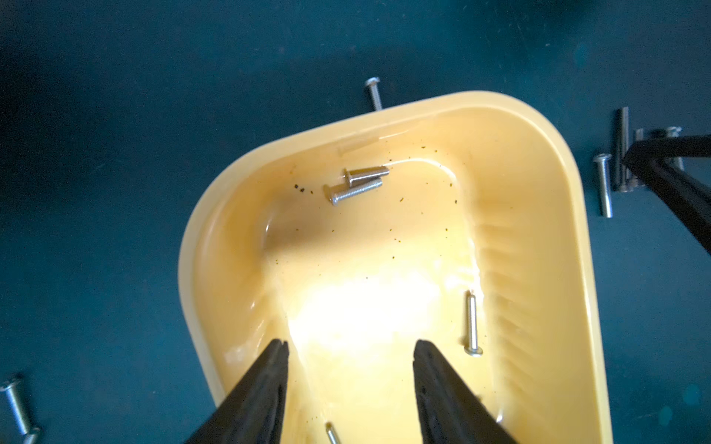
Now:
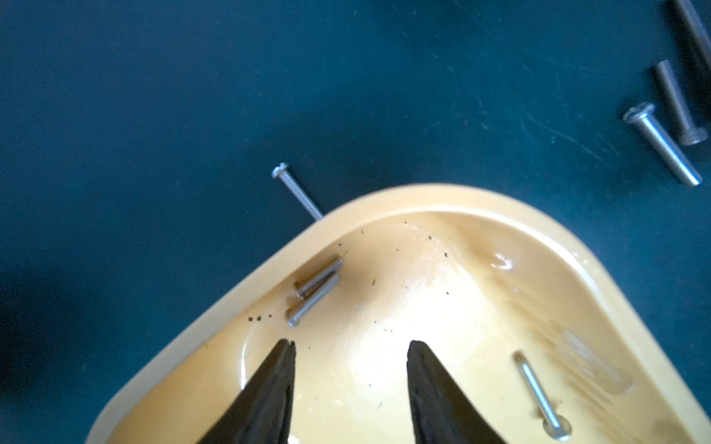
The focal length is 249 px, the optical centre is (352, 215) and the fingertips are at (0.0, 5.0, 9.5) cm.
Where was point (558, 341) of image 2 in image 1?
[507, 288]
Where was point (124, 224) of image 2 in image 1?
[213, 56]
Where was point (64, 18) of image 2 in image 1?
out of view
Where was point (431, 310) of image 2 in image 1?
[431, 237]
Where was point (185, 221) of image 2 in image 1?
[273, 82]
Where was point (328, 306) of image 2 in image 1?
[360, 203]
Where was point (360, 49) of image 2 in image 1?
[457, 32]
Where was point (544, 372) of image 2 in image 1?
[484, 309]
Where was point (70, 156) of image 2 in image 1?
out of view
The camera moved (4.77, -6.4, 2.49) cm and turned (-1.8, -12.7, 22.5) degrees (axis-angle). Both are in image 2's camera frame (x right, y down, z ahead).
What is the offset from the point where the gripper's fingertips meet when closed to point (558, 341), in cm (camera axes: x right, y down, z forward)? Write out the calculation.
Match in image 1: (507, 288)
Lens distortion: small
With the camera's turn undone = (507, 288) rotated by (1.8, 12.7, -22.5) degrees = (615, 204)
Disparity in y = 204 - 341 = -137 px
Pixels from centre = 204 - 215 = -11 px
Depth = (focal length × move down - pixels from centre × move ahead) / disparity = (249 × (-6.4) - (-11) × 2.49) / (-137) = (-1593.6 - (-27.39)) / (-137) = -1566.21 / (-137) = 11.4 cm
Right of the camera ≈ 9.5 cm
Down from the camera ≈ 5.4 cm
Offset = (right, down, depth) - fingertips = (9.5, 5.4, 11.4) - (0.0, 5.0, 9.5) = (9.5, 0.4, 1.9) cm
If I closed now, would that point be between the fingertips? no
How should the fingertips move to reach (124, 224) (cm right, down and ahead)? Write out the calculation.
Match in image 1: (213, 56)
Lens distortion: small, but non-square pixels can throw off triangulation
Depth by eye ≈ 13.1 cm
Right of the camera = (x - centre x) × depth / focal length = (124 - 352) × 13.1 / 249 = -12.0 cm
Down from the camera = (y - centre y) × depth / focal length = (224 - 215) × 13.1 / 249 = 0.5 cm
Offset = (right, down, depth) - fingertips = (-12.0, 0.5, 13.1) - (0.0, 5.0, 9.5) = (-12.0, -4.5, 3.6) cm
If I closed now, would that point be between the fingertips? no
